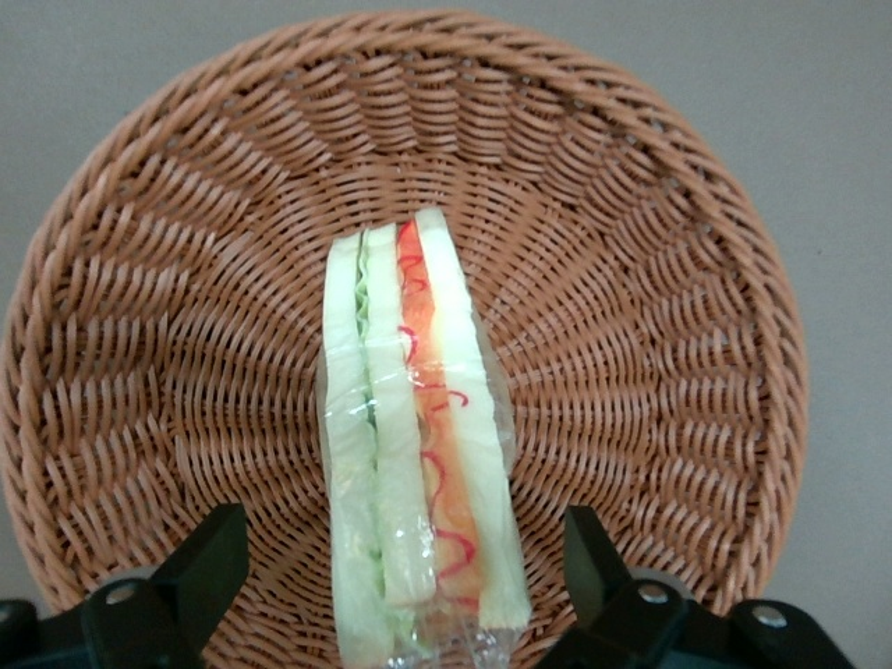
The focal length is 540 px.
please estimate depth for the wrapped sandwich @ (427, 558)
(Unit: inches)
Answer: Around 5.2 inches
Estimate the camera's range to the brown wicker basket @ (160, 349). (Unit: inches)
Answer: Around 9.0 inches
